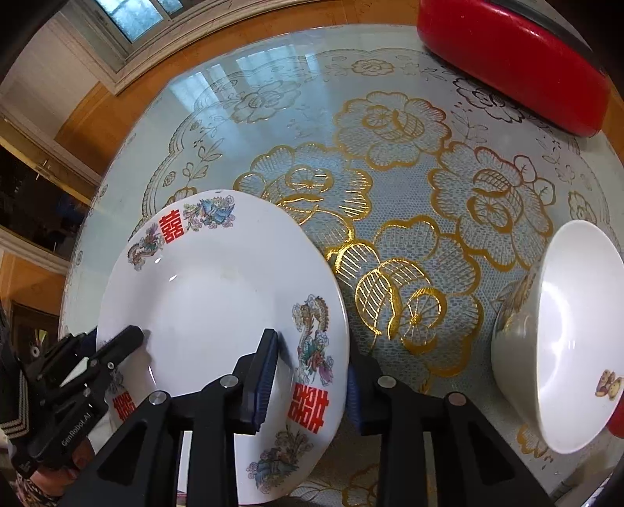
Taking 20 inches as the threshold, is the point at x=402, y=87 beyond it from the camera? no
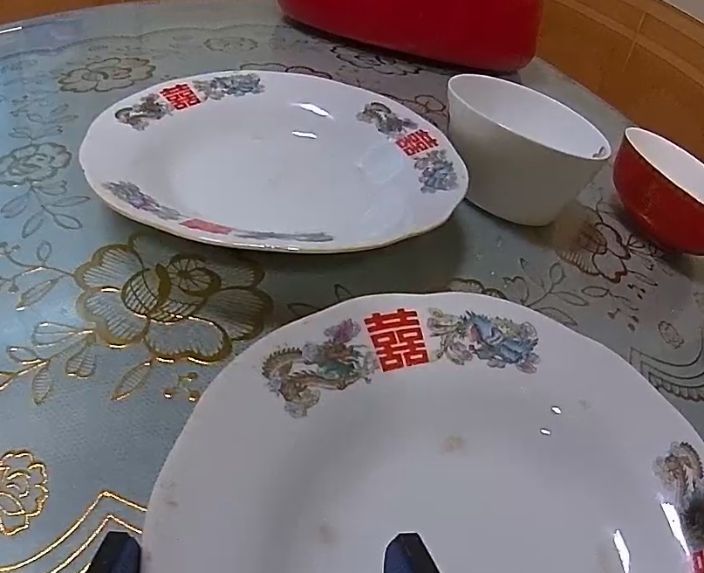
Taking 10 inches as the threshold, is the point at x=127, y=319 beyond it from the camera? no
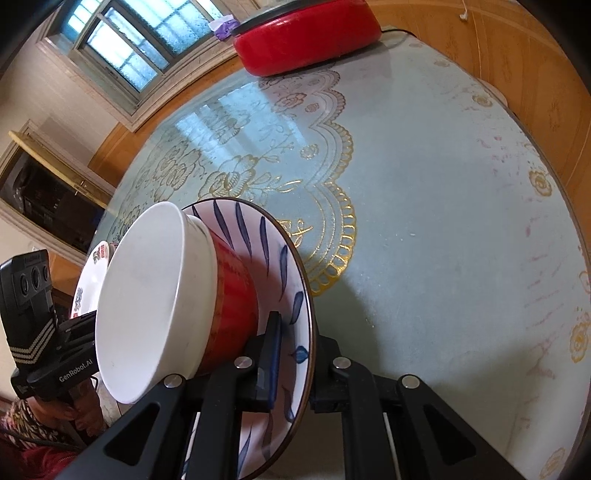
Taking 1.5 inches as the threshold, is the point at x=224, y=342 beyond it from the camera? yes
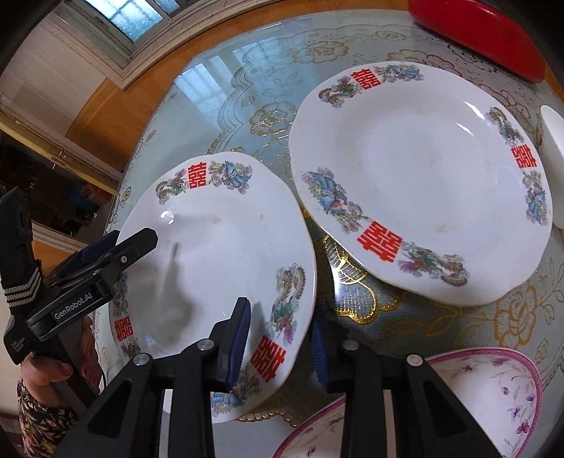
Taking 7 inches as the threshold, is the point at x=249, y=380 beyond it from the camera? no
